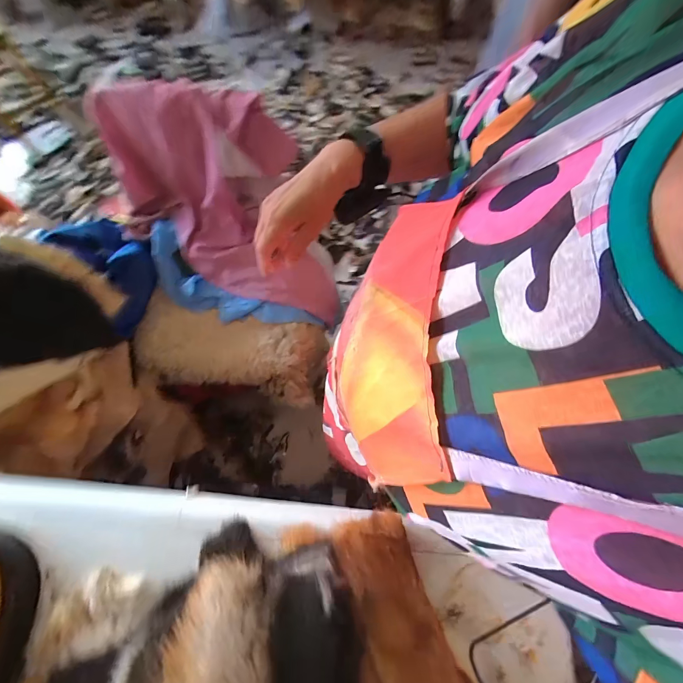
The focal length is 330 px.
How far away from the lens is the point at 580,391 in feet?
0.498

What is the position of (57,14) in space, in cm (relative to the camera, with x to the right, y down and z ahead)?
(-141.8, -163.6, 166.4)

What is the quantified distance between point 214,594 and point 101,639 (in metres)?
0.153

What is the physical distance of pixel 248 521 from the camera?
545 mm

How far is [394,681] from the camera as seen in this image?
0.441 meters

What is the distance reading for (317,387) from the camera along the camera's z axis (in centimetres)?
140.7

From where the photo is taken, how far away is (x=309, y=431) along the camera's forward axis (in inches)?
53.02

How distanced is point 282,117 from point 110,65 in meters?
1.024

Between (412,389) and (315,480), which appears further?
(315,480)

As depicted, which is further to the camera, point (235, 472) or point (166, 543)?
point (235, 472)

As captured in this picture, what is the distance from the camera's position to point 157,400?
956 millimetres

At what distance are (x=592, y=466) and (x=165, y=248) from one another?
100.9cm

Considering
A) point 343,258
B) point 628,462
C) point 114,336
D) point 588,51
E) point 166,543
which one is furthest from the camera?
point 343,258

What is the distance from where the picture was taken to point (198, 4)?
5.661ft

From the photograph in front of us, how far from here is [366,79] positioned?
2.338m

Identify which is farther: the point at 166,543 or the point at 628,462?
the point at 166,543

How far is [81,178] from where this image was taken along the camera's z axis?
5.137ft

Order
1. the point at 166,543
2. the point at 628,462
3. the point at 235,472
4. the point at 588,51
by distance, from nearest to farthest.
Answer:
the point at 628,462
the point at 588,51
the point at 166,543
the point at 235,472

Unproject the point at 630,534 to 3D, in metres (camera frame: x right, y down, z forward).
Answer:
(0.135, 0.090, 0.156)

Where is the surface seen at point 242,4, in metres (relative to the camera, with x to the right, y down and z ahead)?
(-0.533, -1.816, 1.791)

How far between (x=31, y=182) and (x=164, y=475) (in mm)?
1612

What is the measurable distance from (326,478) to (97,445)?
0.758 metres

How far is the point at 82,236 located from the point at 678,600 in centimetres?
110.1
